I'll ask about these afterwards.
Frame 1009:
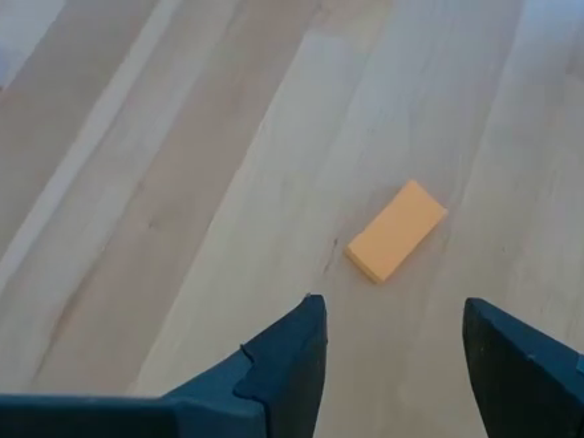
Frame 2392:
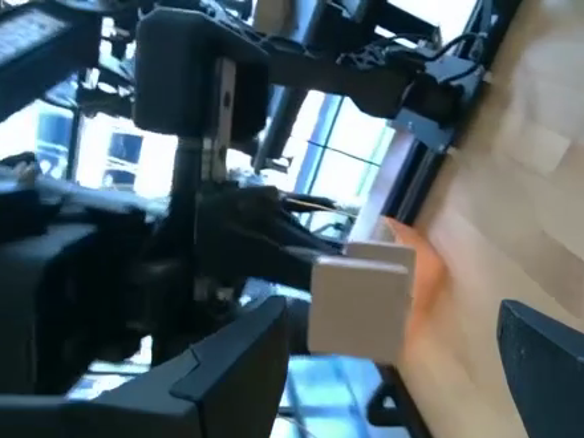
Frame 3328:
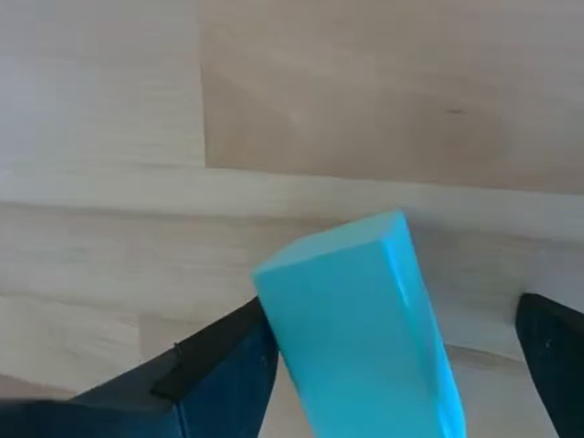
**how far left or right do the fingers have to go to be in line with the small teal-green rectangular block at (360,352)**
Left 0.4 inches

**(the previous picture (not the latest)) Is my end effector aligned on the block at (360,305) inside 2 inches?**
Yes

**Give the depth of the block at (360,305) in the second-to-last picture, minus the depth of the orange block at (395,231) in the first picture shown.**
-4.3 inches

